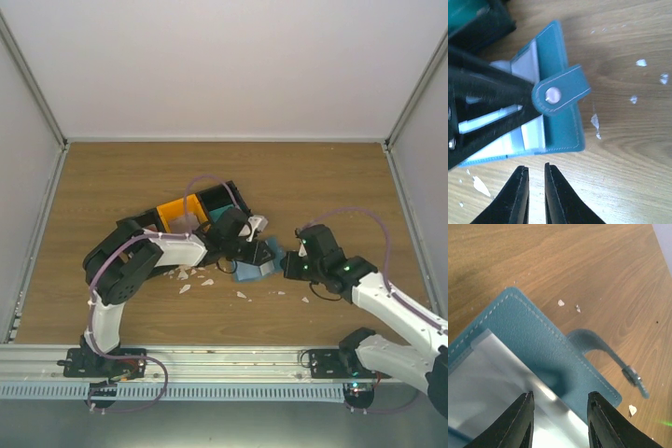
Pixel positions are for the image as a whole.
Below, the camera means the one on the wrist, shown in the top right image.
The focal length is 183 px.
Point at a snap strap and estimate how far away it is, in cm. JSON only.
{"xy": [561, 91], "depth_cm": 10.0}
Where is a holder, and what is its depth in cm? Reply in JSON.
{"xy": [565, 126], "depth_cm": 13.6}
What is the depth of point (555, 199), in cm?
6.4
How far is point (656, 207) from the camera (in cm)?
14.2
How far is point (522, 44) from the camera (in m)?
0.199
